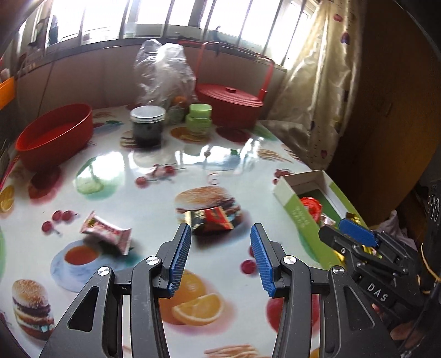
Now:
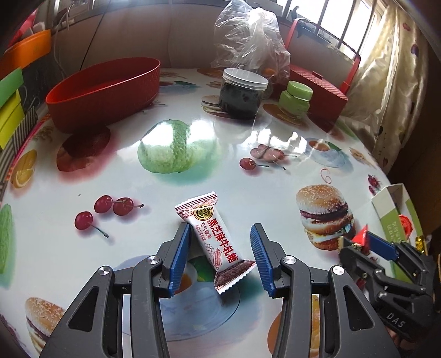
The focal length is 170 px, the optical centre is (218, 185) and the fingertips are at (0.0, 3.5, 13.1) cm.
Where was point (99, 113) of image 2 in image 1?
[51, 157]
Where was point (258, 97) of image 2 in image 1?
[159, 127]
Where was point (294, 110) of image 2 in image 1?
[196, 129]
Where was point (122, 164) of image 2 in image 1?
[66, 190]
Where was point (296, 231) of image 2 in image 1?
[171, 223]
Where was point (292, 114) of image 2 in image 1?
[196, 132]
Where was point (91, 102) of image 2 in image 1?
[45, 149]
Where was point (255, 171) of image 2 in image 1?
[145, 185]
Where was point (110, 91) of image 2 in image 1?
[57, 141]
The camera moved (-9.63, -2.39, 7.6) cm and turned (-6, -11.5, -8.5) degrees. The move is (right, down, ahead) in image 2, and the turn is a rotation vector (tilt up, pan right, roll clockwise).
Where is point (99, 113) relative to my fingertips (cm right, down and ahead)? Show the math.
Match in image 1: (51, 157)
Lens distortion: too large to triangulate
Depth by eye ≈ 16.2 cm
Right of the camera ≈ -15.2 cm
Down from the camera ≈ -9.1 cm
From the fingertips = (right, down, depth) - fingertips = (-15.2, -9.1, 16.2) - (0.0, 3.5, 13.1) = (-15.2, -12.6, 3.1) cm
Would the fingertips close on that exact spot? no
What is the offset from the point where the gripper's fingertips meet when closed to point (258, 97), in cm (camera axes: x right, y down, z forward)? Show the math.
Match in image 1: (159, 127)
Lens distortion: too large to triangulate
Depth by eye ≈ 23.1 cm
Right of the camera ≈ 6.1 cm
Down from the camera ≈ -13.4 cm
From the fingertips = (right, down, depth) - fingertips = (6.1, -13.4, 23.1) - (0.0, 3.5, 13.1) = (6.1, -16.9, 10.0) cm
Would the fingertips close on that exact spot? no
